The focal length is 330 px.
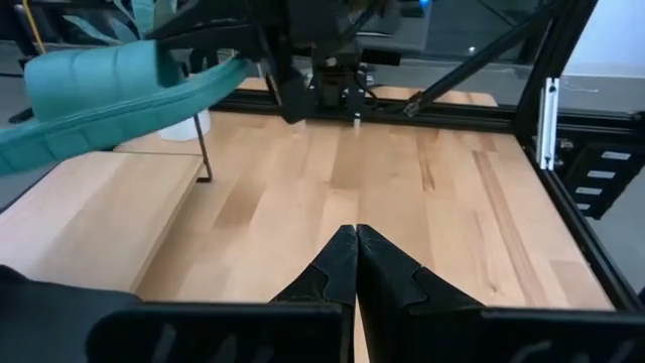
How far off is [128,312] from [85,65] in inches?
9.42

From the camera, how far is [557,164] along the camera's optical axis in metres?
0.654

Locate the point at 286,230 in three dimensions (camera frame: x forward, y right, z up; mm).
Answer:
(428, -51, -59)

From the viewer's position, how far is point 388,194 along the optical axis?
0.485 m

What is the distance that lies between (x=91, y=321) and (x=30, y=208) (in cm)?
23.8

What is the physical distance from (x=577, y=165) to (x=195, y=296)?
2.359ft

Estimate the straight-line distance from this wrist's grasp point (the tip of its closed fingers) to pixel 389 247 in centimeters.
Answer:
2.5

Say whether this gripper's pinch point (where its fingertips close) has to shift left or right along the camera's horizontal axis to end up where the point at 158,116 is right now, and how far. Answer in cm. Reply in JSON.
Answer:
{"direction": "left", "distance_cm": 12.2}

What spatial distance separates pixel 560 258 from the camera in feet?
1.291

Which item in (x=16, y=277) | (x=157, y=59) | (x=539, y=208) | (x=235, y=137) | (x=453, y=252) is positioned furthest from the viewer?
(x=235, y=137)

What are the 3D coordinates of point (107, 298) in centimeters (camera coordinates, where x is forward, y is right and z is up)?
(27.0, -18.2, -9.5)

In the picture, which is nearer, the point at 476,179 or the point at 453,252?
the point at 453,252

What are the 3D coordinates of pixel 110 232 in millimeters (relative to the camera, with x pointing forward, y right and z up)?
(366, -243, -53)

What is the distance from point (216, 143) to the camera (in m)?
0.586

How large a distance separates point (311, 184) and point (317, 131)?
15.8 centimetres

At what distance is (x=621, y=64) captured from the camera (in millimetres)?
2280

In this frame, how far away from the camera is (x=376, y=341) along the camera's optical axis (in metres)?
0.082

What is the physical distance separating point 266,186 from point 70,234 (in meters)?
0.245

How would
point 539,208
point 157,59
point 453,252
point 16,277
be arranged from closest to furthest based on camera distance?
point 157,59, point 16,277, point 453,252, point 539,208

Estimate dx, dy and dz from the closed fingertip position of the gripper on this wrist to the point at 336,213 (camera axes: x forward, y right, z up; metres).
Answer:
(0.344, 0.005, -0.020)

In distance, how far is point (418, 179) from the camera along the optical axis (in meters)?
0.512

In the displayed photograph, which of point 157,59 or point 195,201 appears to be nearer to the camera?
point 157,59

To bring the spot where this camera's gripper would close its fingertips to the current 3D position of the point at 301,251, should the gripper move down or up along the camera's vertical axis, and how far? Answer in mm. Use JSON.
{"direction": "down", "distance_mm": 62}

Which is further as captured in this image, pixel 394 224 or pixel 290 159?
pixel 290 159

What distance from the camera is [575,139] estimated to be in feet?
2.026

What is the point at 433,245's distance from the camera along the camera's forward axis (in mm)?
409

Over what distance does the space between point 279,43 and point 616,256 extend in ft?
1.507
